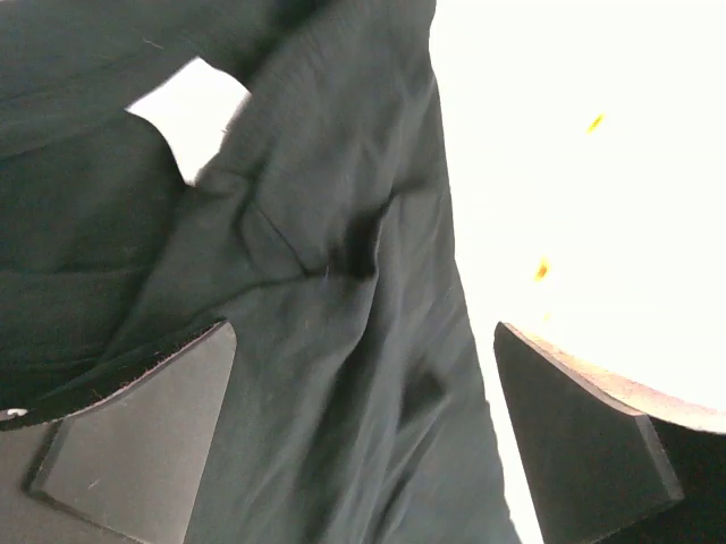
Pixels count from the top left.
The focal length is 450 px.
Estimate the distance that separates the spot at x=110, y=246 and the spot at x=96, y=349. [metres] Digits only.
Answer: 0.030
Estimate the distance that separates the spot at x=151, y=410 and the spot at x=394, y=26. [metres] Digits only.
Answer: 0.178
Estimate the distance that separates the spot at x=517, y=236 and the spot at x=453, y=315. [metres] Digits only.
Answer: 0.097
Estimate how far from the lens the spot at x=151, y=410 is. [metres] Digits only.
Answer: 0.095
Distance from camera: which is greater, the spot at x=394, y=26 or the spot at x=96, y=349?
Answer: spot at x=394, y=26
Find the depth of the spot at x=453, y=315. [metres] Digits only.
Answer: 0.284
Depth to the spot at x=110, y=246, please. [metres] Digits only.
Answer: 0.129
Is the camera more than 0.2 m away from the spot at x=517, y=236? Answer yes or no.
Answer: Yes.
